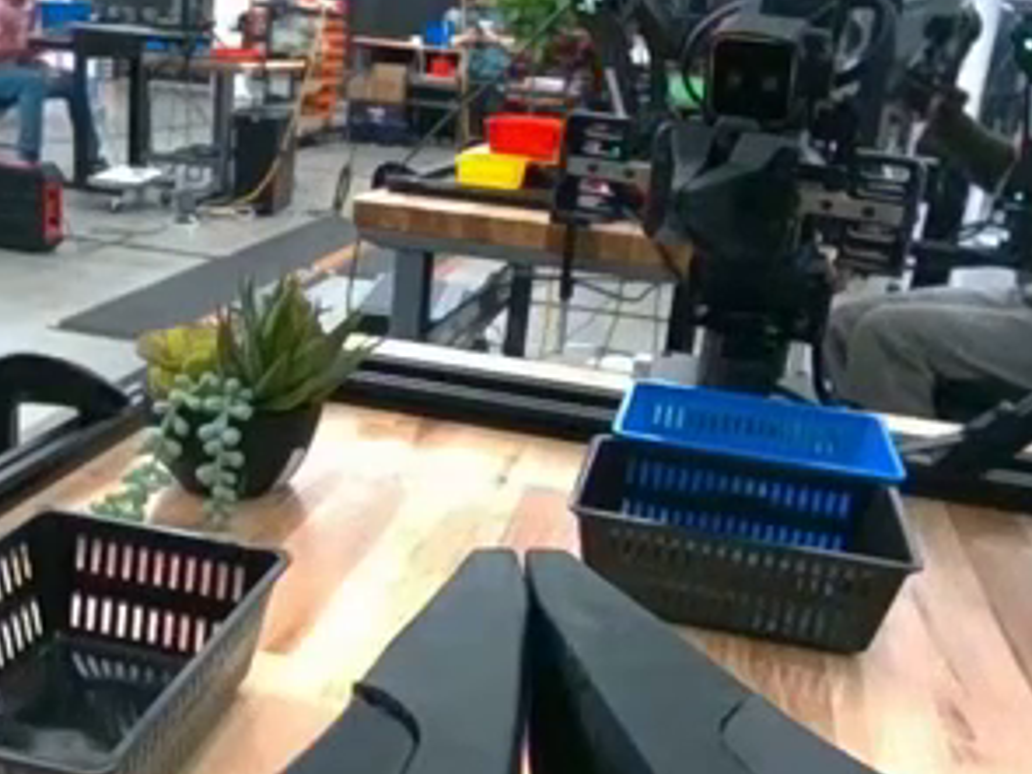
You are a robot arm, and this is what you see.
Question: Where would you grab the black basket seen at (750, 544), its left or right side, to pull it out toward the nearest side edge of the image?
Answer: Right.

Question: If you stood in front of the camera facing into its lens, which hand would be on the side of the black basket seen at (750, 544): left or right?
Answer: Left.

